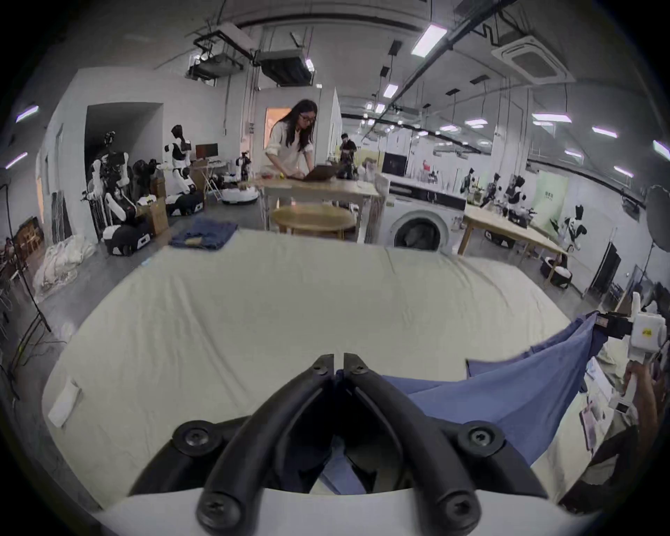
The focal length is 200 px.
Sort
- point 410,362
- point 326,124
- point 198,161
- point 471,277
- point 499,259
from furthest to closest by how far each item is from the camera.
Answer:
point 326,124, point 198,161, point 499,259, point 471,277, point 410,362

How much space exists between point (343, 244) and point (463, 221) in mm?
982

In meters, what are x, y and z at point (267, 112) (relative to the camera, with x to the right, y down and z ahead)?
(-2.026, -4.663, 4.534)

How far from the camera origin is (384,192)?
46.63 inches

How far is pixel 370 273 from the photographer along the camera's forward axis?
0.694 m

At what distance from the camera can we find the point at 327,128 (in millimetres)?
4841

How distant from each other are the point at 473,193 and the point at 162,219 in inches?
306.37

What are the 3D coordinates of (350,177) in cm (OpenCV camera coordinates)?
(19.6, -117.2, 237.1)

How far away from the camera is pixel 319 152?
17.068 ft

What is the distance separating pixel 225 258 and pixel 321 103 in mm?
6021

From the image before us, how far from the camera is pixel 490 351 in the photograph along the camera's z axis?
16.03 inches

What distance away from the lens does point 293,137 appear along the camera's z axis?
1.415 meters

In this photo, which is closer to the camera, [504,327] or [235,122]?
[504,327]

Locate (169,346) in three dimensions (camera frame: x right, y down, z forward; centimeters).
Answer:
(-36.7, 17.3, 31.5)

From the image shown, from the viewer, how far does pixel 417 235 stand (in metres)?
1.304

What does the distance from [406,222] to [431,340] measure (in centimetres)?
97.0

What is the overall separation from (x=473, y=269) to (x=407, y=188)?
0.629 meters

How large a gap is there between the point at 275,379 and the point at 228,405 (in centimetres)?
10.3

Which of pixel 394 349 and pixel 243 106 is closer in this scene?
pixel 394 349

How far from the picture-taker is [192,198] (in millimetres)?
2574

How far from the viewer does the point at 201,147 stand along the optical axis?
3.401 meters

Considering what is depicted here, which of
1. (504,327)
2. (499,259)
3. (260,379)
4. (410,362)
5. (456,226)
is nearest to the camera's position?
(260,379)

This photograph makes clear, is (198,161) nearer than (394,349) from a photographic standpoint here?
No
